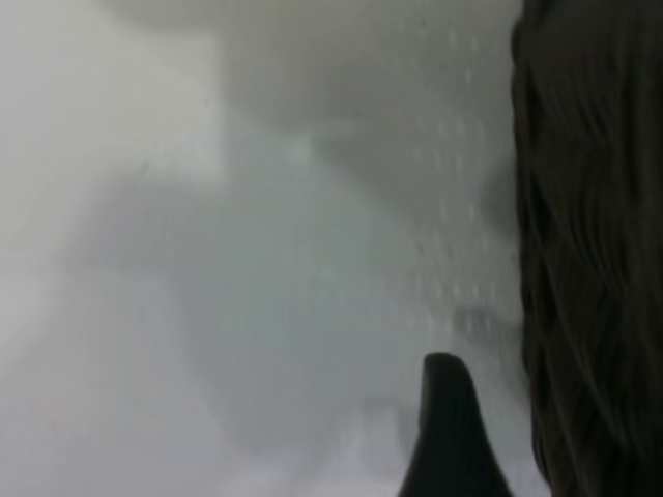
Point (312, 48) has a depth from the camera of 16 centimetres.
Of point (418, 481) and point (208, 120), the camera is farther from point (208, 120).
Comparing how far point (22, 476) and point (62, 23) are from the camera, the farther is point (22, 476).
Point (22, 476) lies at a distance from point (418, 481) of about 14 centimetres.
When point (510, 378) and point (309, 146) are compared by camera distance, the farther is point (510, 378).
